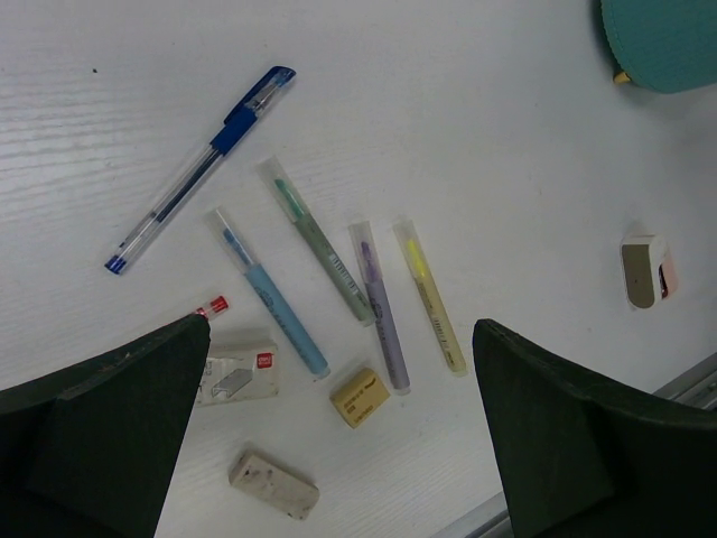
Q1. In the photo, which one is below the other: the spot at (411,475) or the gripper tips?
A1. the spot at (411,475)

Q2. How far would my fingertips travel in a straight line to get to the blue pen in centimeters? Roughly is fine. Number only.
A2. 14

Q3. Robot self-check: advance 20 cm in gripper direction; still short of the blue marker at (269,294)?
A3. no

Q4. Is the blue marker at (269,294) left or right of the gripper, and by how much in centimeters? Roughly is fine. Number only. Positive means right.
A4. -4

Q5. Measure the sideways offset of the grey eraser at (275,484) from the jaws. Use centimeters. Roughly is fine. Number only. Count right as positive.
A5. -4

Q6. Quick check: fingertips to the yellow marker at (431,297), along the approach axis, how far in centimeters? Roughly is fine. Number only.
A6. 10

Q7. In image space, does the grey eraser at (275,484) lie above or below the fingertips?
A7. below

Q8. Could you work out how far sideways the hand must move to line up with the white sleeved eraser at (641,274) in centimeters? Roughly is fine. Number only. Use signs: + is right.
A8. +26

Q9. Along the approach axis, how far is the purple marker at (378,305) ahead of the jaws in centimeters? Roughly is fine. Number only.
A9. 8

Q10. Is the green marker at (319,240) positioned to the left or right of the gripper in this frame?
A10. left

